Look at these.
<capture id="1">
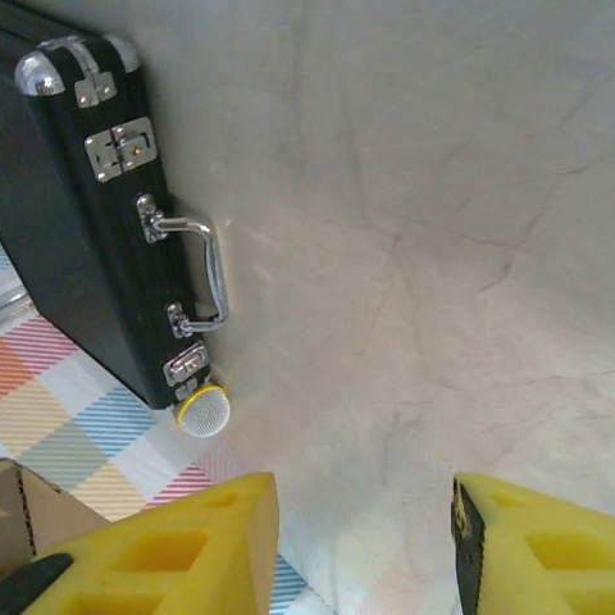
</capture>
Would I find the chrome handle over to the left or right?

left

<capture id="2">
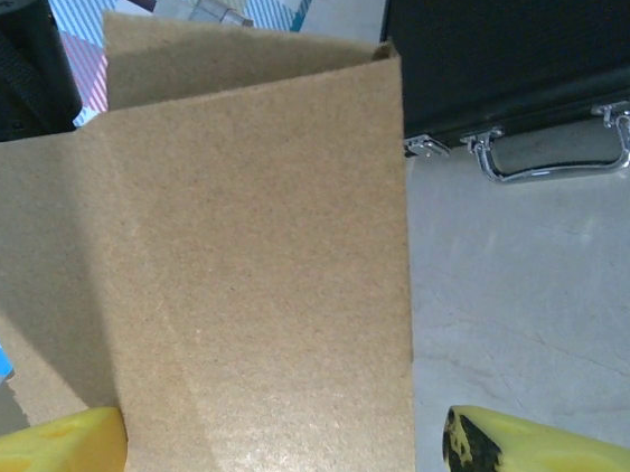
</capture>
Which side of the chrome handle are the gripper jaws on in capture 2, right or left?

left

